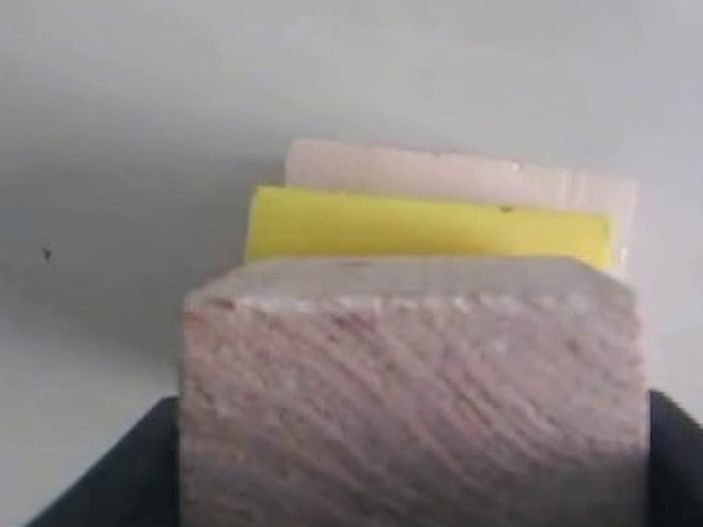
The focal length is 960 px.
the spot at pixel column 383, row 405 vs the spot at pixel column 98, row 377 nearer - the spot at pixel column 383, row 405
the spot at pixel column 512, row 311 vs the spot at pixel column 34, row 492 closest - the spot at pixel column 512, row 311
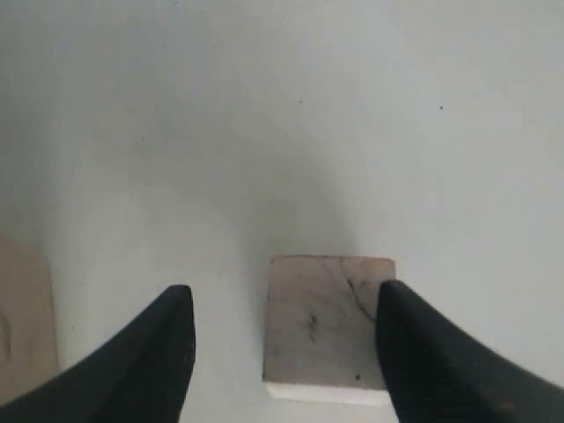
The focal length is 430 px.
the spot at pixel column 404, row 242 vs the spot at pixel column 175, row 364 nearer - the spot at pixel column 175, row 364
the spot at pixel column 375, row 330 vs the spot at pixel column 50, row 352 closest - the spot at pixel column 375, row 330
